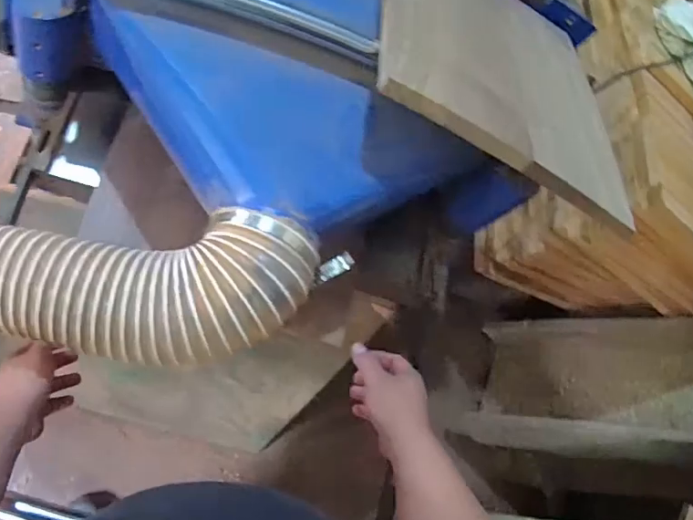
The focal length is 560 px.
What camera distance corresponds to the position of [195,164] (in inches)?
20.44

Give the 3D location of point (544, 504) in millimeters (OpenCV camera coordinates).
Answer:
(666, 725, 1592)

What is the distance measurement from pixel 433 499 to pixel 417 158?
34.3 centimetres

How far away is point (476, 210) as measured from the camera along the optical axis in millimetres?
773

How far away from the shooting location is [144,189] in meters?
0.631

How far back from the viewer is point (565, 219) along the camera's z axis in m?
1.210

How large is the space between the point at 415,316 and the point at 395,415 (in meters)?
1.214

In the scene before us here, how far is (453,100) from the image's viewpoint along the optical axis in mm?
525

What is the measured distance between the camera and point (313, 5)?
1.966 ft

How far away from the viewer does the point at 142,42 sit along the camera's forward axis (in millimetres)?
514

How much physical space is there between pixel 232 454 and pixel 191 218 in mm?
884

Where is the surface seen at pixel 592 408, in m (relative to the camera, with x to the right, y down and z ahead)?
(0.734, 0.387, 1.485)

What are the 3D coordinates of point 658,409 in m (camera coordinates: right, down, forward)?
(0.902, 0.363, 1.369)

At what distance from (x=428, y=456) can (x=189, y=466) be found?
3.292 ft

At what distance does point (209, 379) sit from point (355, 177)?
0.771 metres

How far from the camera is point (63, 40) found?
55.9cm

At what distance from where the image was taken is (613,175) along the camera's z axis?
0.626 meters
